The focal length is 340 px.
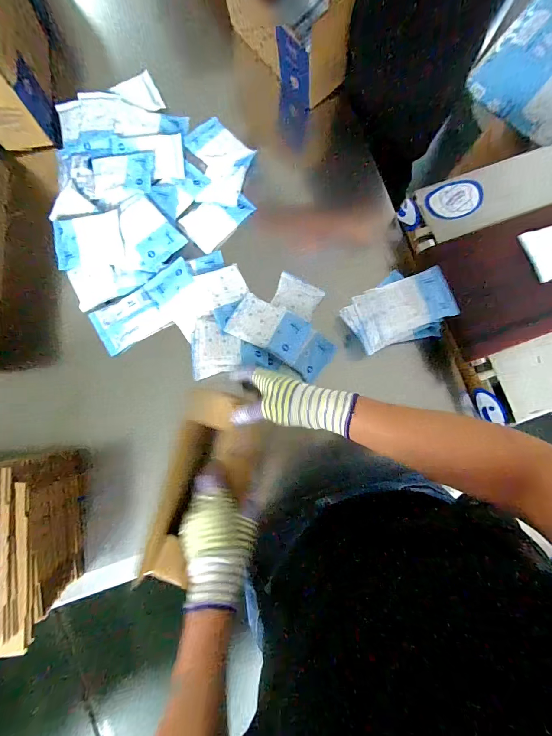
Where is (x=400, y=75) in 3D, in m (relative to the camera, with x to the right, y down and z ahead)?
(0.263, -0.619, 0.717)

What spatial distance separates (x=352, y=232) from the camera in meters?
0.91

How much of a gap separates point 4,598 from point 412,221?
87.5 centimetres

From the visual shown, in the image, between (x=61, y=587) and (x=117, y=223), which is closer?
(x=61, y=587)

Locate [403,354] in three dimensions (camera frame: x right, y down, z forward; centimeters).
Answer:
(27.8, -3.0, 73.9)

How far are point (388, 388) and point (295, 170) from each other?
0.63 meters

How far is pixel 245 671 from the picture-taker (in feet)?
1.11

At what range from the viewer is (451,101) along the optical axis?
755 millimetres

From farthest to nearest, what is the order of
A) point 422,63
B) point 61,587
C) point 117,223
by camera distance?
point 422,63
point 117,223
point 61,587

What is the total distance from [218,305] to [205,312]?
28mm

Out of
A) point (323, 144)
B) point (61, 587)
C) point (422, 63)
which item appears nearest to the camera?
point (61, 587)

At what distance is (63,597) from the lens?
1.818 feet

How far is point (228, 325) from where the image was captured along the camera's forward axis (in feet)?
1.99

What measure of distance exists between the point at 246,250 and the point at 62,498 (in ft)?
2.66

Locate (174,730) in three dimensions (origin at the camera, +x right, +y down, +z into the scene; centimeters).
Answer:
(-9.3, 33.2, 31.1)

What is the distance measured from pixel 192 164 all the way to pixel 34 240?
1.324ft

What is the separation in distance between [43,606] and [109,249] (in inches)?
23.28

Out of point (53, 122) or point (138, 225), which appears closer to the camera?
point (138, 225)

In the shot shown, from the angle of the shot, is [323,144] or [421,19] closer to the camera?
[421,19]

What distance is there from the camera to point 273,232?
1.01 m

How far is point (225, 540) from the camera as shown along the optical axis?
0.41 meters

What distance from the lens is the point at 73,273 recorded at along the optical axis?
654 millimetres

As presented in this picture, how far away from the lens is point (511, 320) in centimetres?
63.5
